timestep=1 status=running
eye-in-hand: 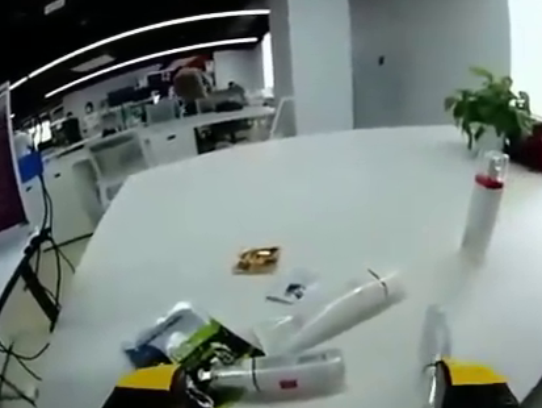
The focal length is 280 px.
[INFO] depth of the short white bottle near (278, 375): 0.213 meters
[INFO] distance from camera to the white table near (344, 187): 0.645 meters
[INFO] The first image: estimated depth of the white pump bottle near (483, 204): 0.306 meters
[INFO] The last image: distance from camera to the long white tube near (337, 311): 0.302 meters
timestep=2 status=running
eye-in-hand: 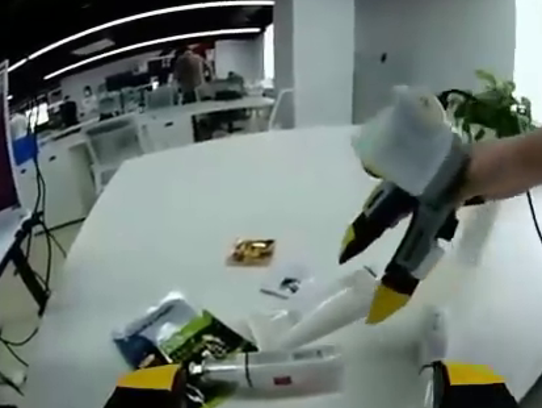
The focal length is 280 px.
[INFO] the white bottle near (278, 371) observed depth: 0.211 meters
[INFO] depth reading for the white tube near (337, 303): 0.309 meters
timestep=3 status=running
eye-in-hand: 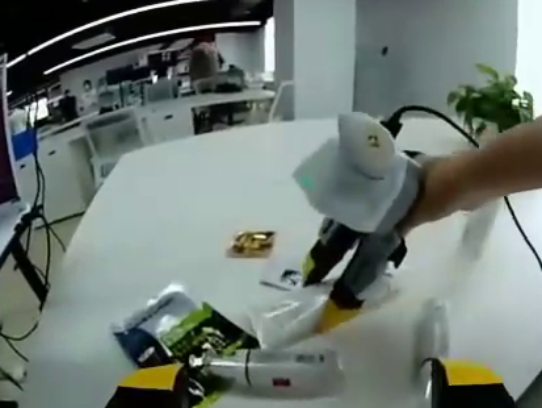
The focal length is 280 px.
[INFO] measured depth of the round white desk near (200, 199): 0.574 meters
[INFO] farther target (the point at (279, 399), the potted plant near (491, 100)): the potted plant near (491, 100)
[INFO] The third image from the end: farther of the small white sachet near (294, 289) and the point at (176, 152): the point at (176, 152)
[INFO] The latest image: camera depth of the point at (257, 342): 0.258 meters
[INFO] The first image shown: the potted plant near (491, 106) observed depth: 0.718 meters
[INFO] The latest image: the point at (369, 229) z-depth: 0.190 meters
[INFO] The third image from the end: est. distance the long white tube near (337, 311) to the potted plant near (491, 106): 0.946 meters
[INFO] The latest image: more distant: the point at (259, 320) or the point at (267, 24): the point at (267, 24)
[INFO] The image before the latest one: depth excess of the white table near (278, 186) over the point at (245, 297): 0.305 meters
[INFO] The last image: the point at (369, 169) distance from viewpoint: 0.165 meters
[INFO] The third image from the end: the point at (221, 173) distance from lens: 0.875 meters
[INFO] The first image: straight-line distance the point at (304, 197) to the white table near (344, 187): 0.106 meters
